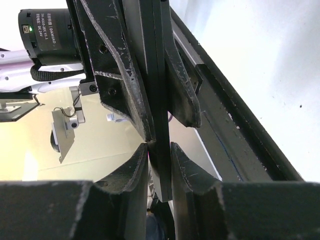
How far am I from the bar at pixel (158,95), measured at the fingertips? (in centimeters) Approx. 6.1 centimeters
